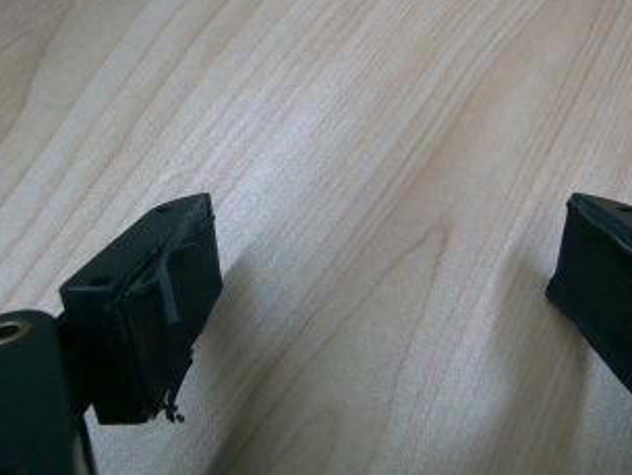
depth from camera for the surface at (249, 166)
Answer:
around 11.7cm
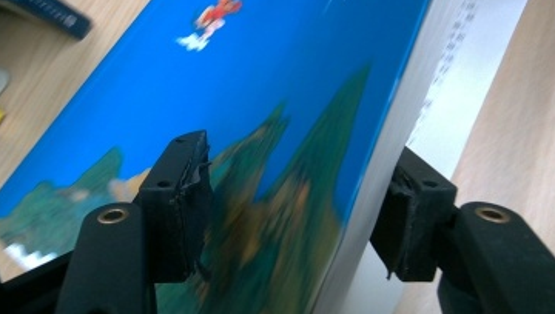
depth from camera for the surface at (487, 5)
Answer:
around 17.9cm
